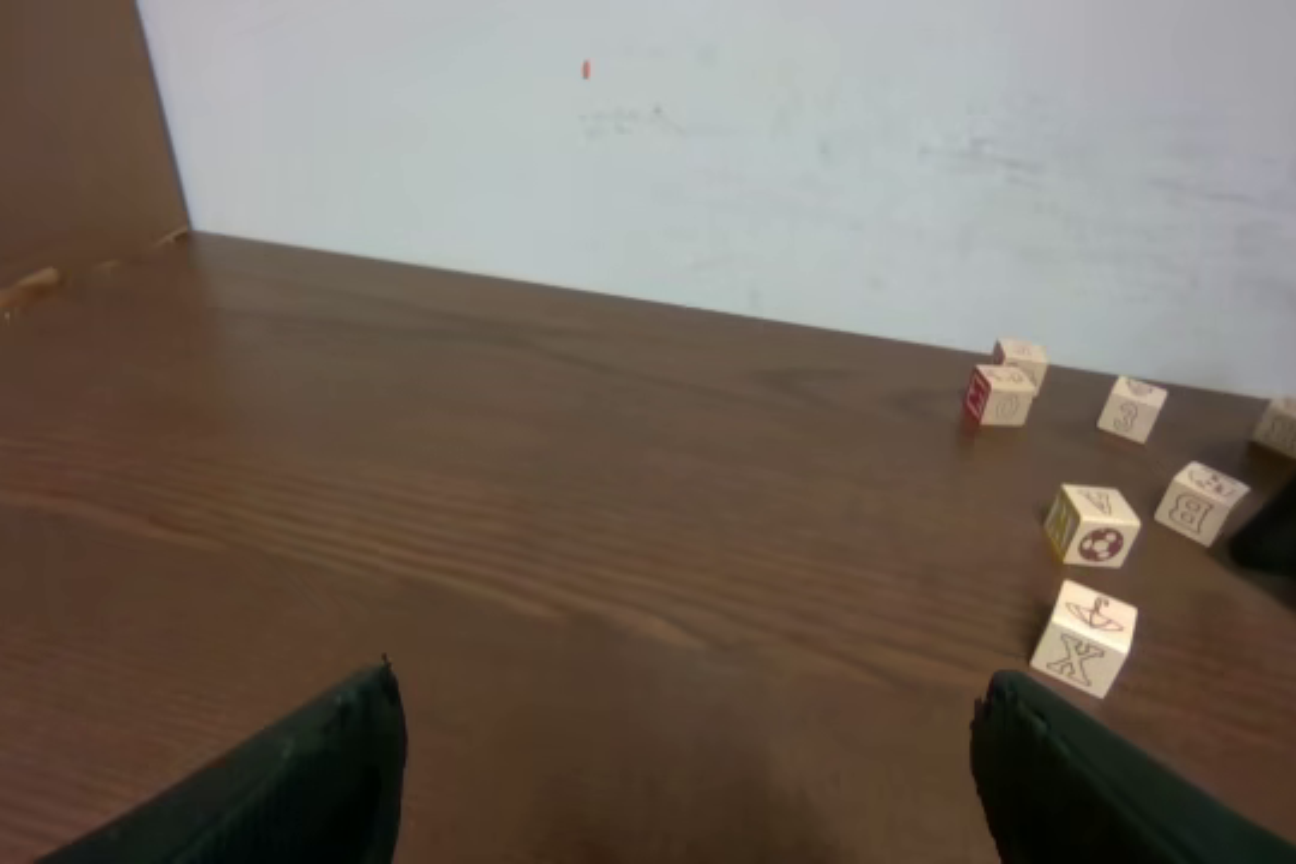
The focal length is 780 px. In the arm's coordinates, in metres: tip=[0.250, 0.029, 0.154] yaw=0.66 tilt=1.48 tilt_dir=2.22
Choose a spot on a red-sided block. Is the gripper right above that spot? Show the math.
Red-sided block: at (992, 394)
Going straight down, the gripper lands: below the picture
Gap right in the picture ≈ 0.202 m
Gap up in the picture ≈ 0.365 m
Picture right, in the arm's axes = (cos(yaw), sin(yaw)) = (cos(0.66), sin(0.66)) = (0.790, 0.613)
Picture up, in the arm's axes = (-sin(yaw), cos(yaw)) = (-0.613, 0.790)
Move = gap right × picture right + gap up × picture up = 0.202 × (0.790, 0.613) + 0.365 × (-0.613, 0.790) = (-0.064, 0.412) m
Goal = tip + move = (0.250, 0.029) + (-0.064, 0.412) = (0.186, 0.441) m
Distance to move = √((-0.064)² + 0.412²) = 0.417 m
Lined up (within 0.02 m)? 0.417 ≥ 0.02, so no
